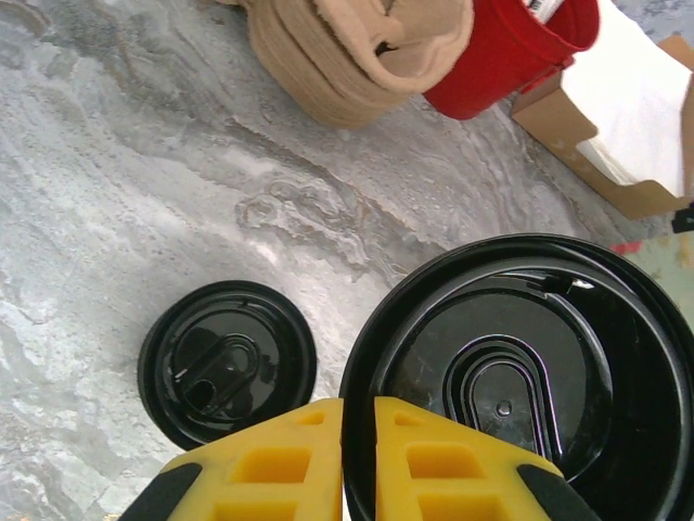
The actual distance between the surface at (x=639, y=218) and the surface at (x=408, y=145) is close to 31.0 centimeters.
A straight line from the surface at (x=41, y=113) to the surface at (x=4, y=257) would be 8.7 centimeters long.
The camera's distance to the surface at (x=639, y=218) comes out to 48.3 centimeters.
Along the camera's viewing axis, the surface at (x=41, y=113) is 24.6 centimeters out.
